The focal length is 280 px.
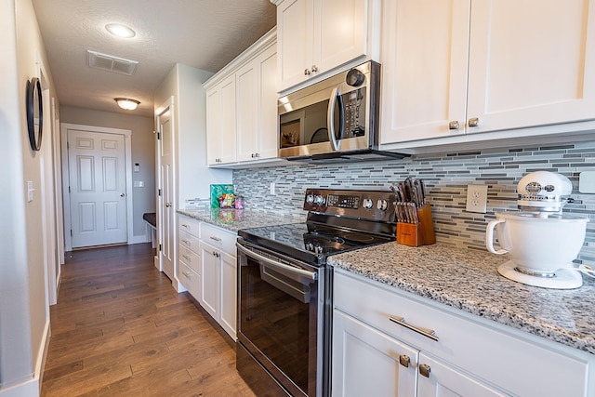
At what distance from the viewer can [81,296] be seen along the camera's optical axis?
2805 mm

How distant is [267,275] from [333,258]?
1.51 feet

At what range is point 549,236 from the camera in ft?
2.53

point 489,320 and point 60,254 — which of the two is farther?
point 60,254

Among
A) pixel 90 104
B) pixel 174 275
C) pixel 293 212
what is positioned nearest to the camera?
pixel 293 212

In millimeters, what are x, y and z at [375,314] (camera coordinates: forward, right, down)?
(951, 264, 396)

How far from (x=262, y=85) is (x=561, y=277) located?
1980 mm

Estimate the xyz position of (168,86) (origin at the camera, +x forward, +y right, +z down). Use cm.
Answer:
(319, -147, -127)

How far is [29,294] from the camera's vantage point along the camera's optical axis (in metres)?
1.51

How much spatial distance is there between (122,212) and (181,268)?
10.0ft

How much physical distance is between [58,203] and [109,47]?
2076 millimetres

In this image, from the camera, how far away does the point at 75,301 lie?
2.68 metres

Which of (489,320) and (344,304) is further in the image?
(344,304)

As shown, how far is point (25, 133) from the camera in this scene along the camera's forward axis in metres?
1.57

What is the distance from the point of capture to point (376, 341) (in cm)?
94

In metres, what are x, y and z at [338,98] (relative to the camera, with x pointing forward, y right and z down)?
(1.36, 0.20, -0.49)

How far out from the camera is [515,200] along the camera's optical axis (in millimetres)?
1131

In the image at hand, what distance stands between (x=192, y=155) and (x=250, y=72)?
1.20 metres

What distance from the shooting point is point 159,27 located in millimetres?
2215

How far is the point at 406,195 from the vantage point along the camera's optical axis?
130 cm

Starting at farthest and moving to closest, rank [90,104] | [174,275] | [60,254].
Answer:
[90,104] → [60,254] → [174,275]

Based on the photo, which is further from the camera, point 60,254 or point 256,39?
point 60,254

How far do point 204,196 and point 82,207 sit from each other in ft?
10.2
